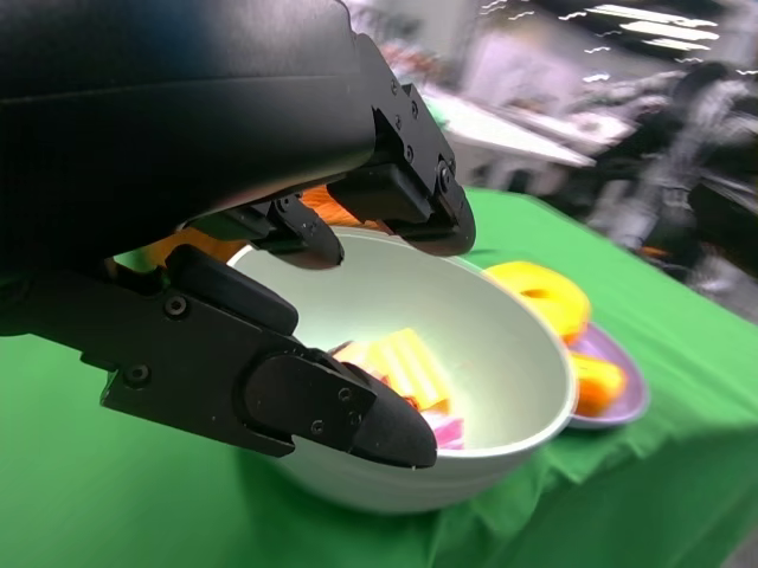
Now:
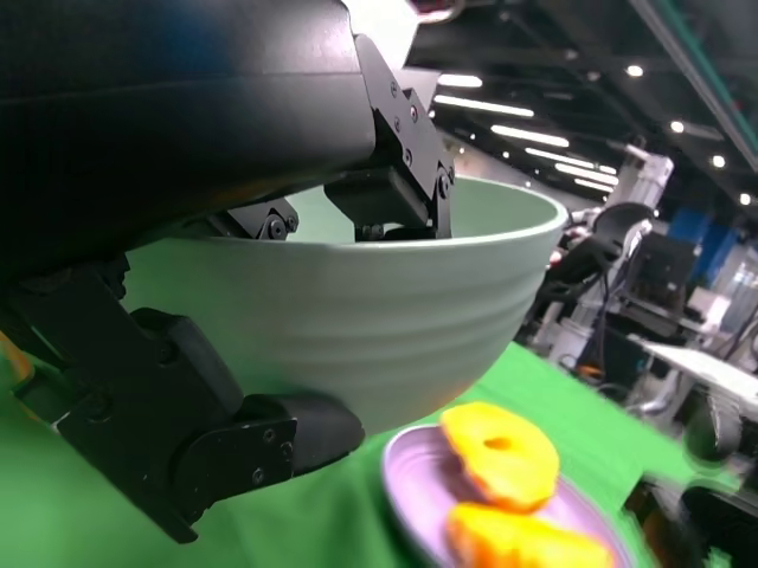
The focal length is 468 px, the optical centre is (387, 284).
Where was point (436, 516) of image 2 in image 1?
hidden
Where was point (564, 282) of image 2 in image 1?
[626, 158]
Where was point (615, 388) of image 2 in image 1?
[678, 268]
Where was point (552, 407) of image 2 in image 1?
[595, 273]
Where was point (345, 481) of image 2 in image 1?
hidden
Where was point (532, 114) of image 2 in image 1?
out of view
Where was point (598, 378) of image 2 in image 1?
[661, 258]
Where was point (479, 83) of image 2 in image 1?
out of view
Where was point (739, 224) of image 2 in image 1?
out of view
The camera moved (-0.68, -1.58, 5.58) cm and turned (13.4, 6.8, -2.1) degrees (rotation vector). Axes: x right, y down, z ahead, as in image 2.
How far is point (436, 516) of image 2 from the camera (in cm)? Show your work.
In image 1: hidden, so can't triangulate
Depth by eye ≈ 34.2 cm
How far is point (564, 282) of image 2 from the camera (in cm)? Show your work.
In image 1: (626, 158)
Lens distortion: small
Corrected for the turn = (626, 158) rotated by (-13.4, -6.8, 2.1) degrees = (556, 281)
Shift in x = 556 - 564 = -8 px, too small to triangulate
Depth by eye ≈ 201.3 cm
